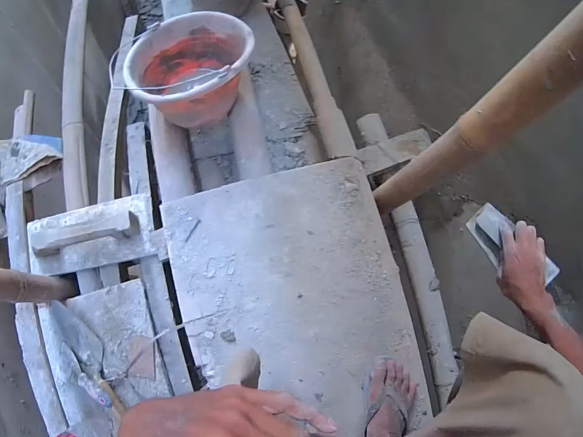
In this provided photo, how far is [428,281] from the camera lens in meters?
0.754

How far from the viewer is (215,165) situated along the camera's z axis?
2.543 feet

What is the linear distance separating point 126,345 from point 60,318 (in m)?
0.179

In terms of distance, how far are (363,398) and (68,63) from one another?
3.874ft

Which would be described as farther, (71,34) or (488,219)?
(71,34)

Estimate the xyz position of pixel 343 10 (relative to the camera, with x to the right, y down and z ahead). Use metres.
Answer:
(0.198, -0.785, 1.074)

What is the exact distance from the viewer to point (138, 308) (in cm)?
65.2

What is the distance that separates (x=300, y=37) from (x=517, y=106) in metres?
0.722

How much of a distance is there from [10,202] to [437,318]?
1124 millimetres

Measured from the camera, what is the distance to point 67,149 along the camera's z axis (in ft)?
2.432

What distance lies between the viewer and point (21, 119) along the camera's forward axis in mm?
720

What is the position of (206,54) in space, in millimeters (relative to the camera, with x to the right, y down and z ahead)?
(-185, -360, 652)

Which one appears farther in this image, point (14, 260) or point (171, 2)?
point (171, 2)

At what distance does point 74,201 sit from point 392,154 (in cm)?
80.0

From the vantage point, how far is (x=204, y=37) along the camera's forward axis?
2.023ft

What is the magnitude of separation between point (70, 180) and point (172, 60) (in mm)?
406

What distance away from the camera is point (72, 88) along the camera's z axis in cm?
76.9

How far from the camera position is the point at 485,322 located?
0.283 m

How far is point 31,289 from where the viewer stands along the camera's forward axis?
50.6 cm

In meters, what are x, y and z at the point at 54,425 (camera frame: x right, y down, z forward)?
(-0.581, 0.502, 0.543)
